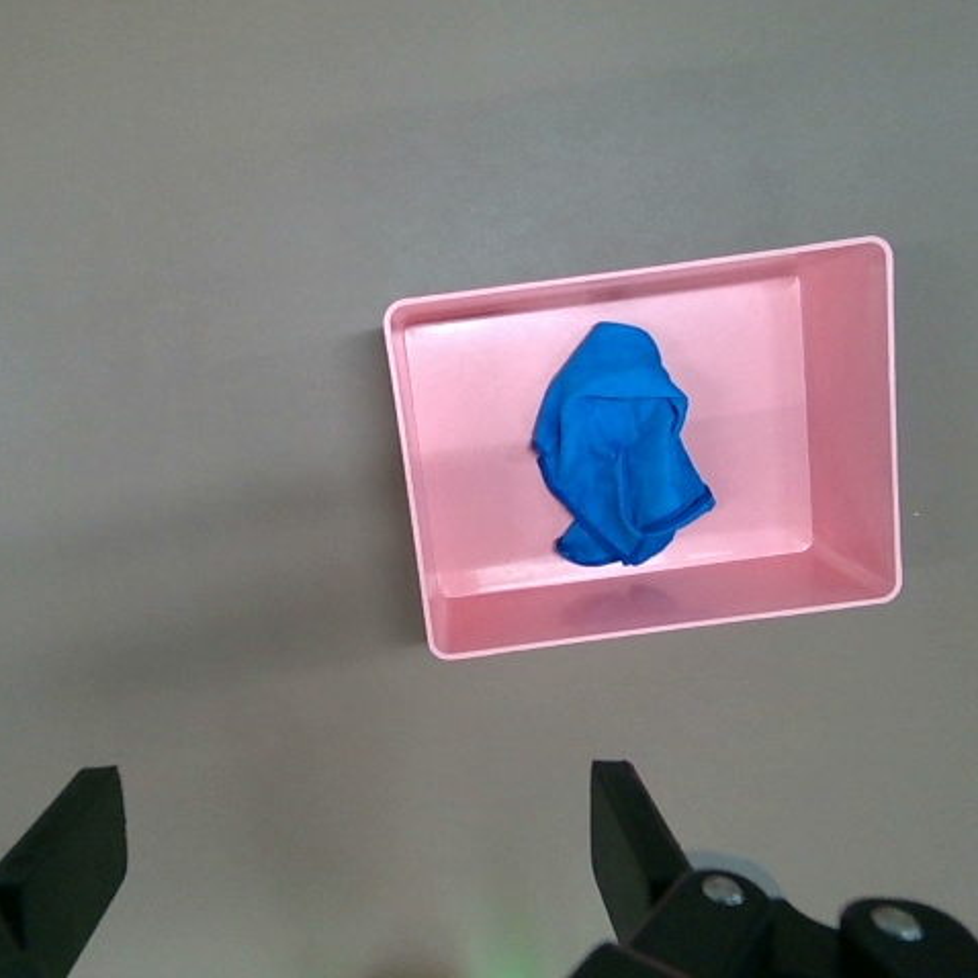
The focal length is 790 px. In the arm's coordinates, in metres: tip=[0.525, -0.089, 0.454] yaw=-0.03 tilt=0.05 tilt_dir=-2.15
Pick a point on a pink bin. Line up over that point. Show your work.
Pink bin: pixel (418, 490)
Spot straight below the gripper: (405, 473)
Gap right in the picture: about 0.010 m
Gap up in the picture: about -0.005 m
Picture right, in the arm's axes = (cos(yaw), sin(yaw)) = (cos(-0.03), sin(-0.03)) = (1.000, -0.030)
Picture up, in the arm's axes = (-sin(yaw), cos(yaw)) = (0.030, 1.000)
Move = gap right * picture right + gap up * picture up = 0.010 * (1.000, -0.030) + (-0.005) * (0.030, 1.000) = (0.010, -0.005) m
Target = tip + move = (0.525, -0.089) + (0.010, -0.005) = (0.535, -0.094) m
Distance to move = sqrt(0.010^2 + (-0.005)^2) = 0.011 m
Lined up already (within 0.02 m)? 0.011 < 0.02, so yes
